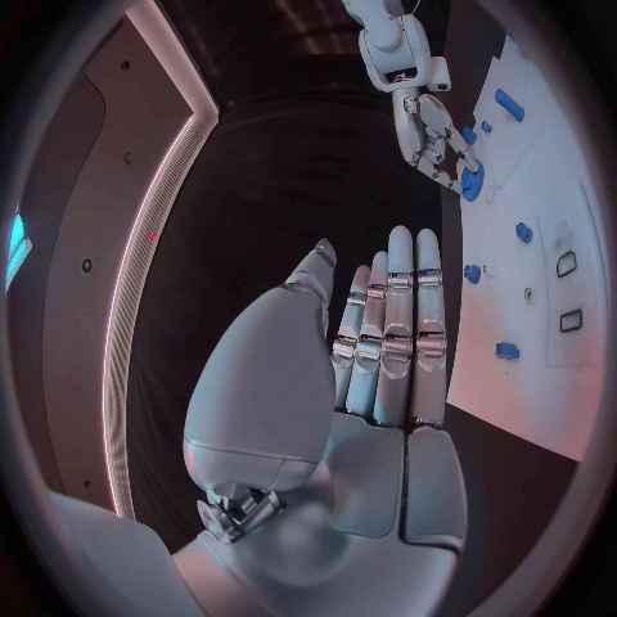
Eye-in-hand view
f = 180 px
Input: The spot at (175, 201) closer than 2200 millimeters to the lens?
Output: yes
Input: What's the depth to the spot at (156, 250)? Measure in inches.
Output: approximately 38.8 inches
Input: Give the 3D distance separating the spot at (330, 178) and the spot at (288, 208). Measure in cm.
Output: approximately 21.6 centimeters
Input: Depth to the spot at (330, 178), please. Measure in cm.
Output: approximately 67.6 centimeters
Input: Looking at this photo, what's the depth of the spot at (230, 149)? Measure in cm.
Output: approximately 90.6 centimeters
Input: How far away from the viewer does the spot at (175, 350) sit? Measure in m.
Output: approximately 0.790 meters
